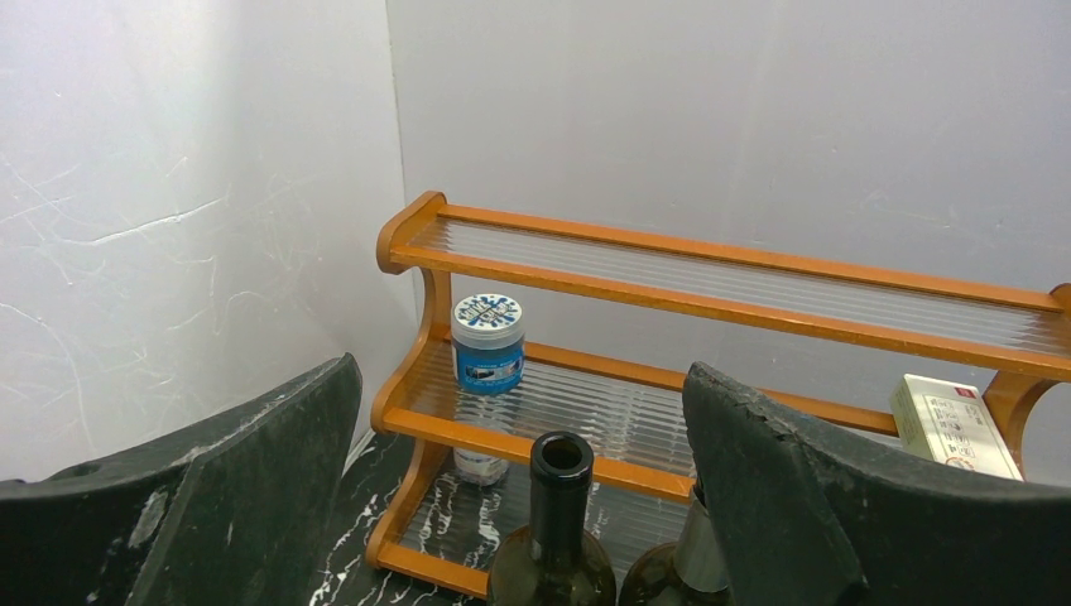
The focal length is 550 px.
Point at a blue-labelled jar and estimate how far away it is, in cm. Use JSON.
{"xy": [485, 327], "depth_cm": 45.1}
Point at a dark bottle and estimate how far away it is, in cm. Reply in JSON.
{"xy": [552, 571], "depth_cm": 27.8}
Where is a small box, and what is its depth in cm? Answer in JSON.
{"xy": [946, 426], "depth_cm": 41.0}
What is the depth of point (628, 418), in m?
0.474
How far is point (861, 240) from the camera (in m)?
0.548
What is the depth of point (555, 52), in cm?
54.8
